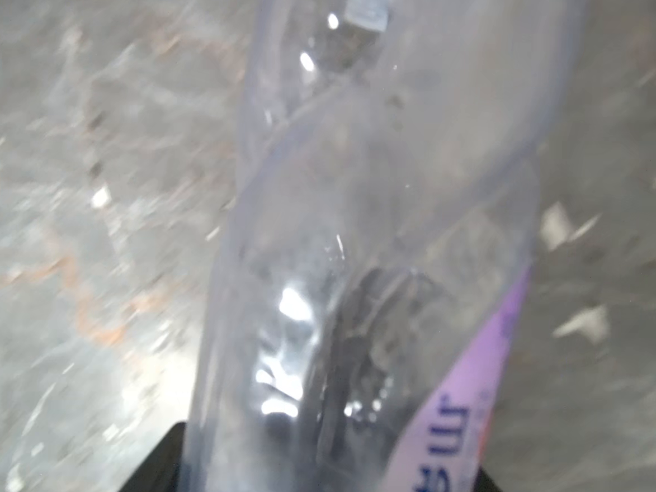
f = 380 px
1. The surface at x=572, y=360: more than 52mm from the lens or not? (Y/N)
Y
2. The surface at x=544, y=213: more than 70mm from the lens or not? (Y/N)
Y
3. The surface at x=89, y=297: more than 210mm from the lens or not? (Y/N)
N
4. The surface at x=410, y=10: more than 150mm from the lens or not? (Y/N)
N
